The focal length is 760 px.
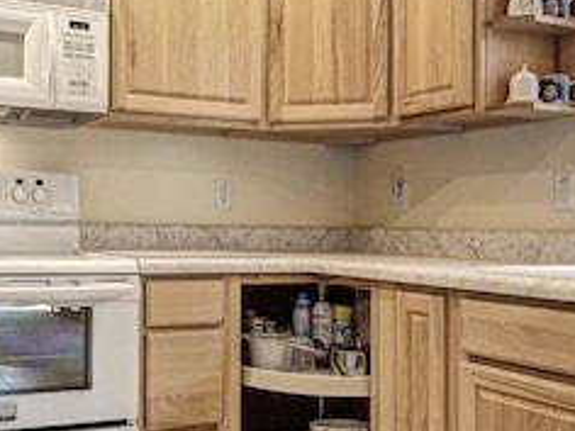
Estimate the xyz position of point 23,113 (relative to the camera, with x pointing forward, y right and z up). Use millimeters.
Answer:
(2366, -866, 334)

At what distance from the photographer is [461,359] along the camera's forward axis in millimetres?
1987

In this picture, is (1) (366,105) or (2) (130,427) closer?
(2) (130,427)

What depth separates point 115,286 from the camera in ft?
6.91

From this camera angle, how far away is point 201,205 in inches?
117

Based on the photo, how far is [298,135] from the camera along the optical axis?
115 inches

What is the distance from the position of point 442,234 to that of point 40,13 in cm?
162

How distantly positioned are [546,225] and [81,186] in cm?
157

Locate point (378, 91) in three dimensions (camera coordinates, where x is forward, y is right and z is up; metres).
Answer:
(2.70, 0.30, 0.43)

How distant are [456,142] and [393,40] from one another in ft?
1.53

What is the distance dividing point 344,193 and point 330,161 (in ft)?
0.51

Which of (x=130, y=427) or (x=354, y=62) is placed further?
(x=354, y=62)

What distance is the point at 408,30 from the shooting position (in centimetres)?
262

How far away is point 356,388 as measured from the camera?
7.69 ft

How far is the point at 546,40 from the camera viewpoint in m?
2.53

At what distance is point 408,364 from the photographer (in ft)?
7.07

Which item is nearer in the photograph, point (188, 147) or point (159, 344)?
point (159, 344)

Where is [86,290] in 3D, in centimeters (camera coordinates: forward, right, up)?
(206, -57, -21)

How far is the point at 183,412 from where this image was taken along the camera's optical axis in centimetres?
226

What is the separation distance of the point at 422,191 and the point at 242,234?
717mm

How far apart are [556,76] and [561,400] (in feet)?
3.56
